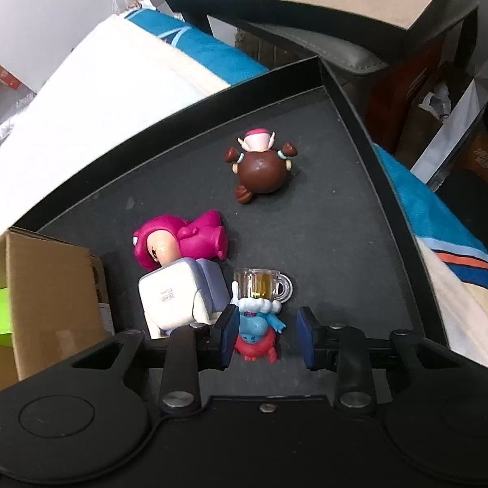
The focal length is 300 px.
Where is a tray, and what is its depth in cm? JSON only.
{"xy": [334, 229], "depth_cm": 19.9}
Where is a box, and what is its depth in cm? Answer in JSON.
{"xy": [49, 277], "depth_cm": 16.5}
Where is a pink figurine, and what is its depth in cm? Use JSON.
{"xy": [166, 238], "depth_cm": 19.2}
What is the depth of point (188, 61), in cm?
26.3
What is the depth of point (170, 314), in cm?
16.8
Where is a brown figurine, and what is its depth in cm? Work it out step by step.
Location: (260, 167)
Edge pixels: (235, 172), (293, 146)
Span in the image = √((293 - 235)² + (172 - 146)²) = 64 px
Physical span ≈ 4.2 cm
Depth = focal length × physical span / span in the image = 300 × 4.2 / 64 = 19.7 cm
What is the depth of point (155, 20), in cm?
31.1
